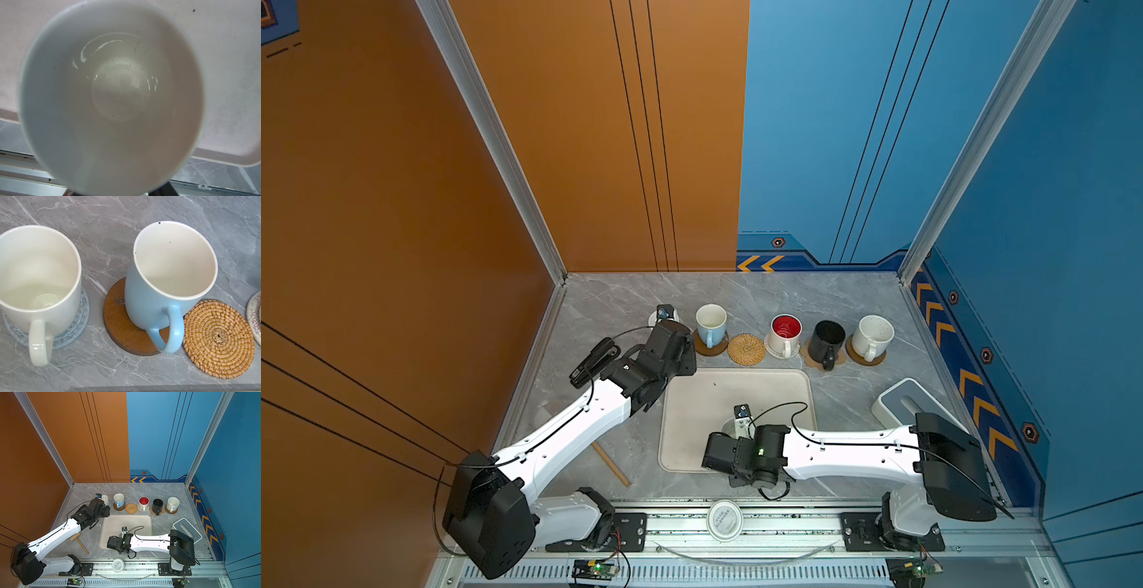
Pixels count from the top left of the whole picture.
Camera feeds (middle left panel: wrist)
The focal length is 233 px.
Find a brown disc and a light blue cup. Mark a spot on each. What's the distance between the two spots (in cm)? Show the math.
Brown disc: pixel (115, 319), depth ≈ 30.3 cm
Light blue cup: pixel (152, 305), depth ≈ 22.5 cm
Difference in the image plane ≈ 3.9 cm
Depth difference = 30.3 − 22.5 = 7.8 cm
Straight-line distance = √(difference in the image plane² + depth difference²) = √(3.9² + 7.8²) = 8.7 cm
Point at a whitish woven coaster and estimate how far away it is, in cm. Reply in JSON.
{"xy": [257, 327], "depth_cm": 33.7}
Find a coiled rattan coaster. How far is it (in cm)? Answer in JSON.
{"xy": [218, 339], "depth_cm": 32.2}
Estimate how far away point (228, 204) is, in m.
0.433
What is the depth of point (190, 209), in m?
0.413
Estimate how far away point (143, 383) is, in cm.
28.9
